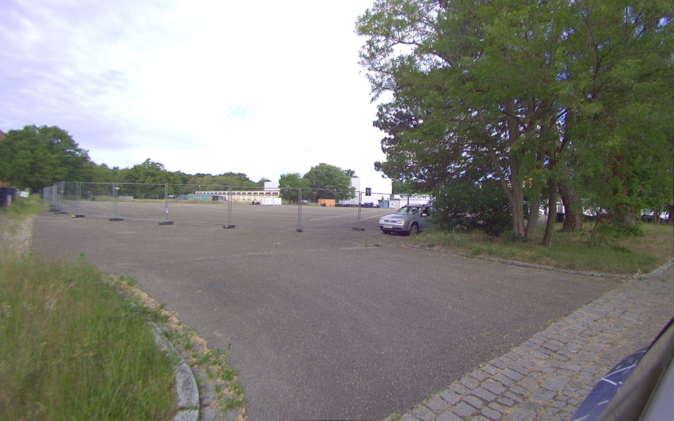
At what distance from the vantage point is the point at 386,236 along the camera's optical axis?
50.2 feet

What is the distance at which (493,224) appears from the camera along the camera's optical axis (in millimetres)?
14194

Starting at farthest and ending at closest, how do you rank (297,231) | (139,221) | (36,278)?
(139,221), (297,231), (36,278)

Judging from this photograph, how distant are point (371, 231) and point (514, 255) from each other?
325 inches

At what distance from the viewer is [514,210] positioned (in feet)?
40.0

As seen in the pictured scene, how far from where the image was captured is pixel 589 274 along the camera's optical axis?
27.6 feet

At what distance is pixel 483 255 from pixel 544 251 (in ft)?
5.13

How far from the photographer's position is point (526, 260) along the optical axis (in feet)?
31.0

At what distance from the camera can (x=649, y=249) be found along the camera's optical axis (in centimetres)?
1248

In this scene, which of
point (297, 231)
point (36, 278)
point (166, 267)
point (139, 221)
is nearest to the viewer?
point (36, 278)

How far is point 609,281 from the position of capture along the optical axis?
7.71 metres

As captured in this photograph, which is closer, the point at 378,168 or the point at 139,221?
the point at 139,221

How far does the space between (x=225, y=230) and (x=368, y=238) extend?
6.32 meters

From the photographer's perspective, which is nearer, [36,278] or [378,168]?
[36,278]

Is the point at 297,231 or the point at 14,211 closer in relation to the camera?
the point at 297,231

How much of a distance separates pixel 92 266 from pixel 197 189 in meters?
10.9

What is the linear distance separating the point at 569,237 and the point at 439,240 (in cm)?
733

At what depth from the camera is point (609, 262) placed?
9.02 m

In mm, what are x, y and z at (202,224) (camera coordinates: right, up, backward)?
(-6650, -886, -17874)

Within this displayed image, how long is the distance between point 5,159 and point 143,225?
211 ft

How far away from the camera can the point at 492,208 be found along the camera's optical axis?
14202 millimetres

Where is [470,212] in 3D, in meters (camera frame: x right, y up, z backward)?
(5.75, -0.25, -14.51)

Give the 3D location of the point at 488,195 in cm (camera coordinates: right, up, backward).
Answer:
(597, 40, -1337)
